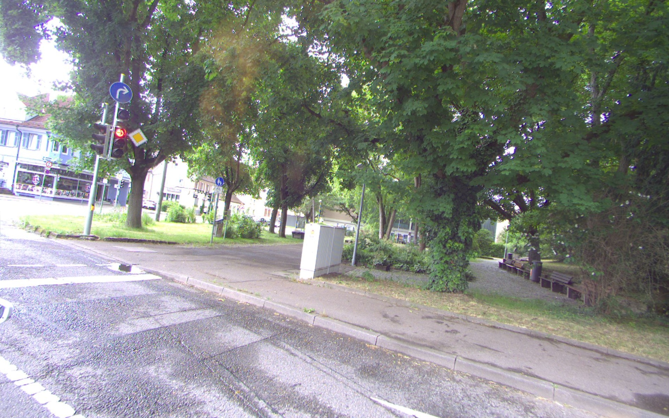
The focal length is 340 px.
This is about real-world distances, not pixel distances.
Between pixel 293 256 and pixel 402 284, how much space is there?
635 centimetres

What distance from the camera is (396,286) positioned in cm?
881

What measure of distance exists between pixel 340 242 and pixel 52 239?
26.8 feet

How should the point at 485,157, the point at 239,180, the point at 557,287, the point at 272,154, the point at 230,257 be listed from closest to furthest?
the point at 485,157 < the point at 230,257 < the point at 557,287 < the point at 272,154 < the point at 239,180

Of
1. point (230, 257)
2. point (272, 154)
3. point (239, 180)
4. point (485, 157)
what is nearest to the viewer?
point (485, 157)

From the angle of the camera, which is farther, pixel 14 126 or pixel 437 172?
pixel 14 126

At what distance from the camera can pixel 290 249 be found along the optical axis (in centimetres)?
1788

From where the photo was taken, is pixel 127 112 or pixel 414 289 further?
pixel 127 112

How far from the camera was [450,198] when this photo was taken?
26.8 feet

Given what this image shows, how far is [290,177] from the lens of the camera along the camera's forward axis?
987 inches

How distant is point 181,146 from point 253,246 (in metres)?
5.78

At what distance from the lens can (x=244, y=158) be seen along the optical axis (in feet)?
115

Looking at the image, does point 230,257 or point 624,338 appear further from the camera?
point 230,257

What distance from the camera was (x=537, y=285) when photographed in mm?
16439

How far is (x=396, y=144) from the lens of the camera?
7.79 m

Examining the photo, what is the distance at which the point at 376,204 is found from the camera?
4311cm

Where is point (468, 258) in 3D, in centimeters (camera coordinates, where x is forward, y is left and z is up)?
(832, -319, -94)

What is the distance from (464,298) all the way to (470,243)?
1.31 m

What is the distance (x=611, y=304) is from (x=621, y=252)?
3.60 feet

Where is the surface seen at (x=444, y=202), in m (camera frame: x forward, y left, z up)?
(7.87, -2.49, 0.34)

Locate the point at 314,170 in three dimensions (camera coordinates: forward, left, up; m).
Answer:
(25.30, 1.58, 3.37)

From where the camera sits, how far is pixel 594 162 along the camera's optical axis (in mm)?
7292

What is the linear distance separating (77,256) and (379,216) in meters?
37.0
